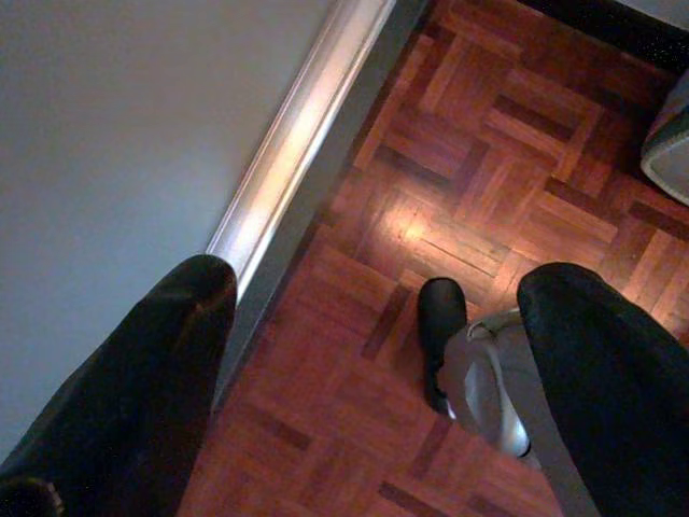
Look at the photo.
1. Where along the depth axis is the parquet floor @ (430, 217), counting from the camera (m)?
0.636
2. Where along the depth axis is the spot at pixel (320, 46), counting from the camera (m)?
0.503
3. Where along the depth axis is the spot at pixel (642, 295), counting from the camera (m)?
0.617
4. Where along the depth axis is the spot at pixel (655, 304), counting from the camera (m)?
0.616
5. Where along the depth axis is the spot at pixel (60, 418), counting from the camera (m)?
0.057
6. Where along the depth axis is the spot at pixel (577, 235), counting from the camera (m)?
0.623
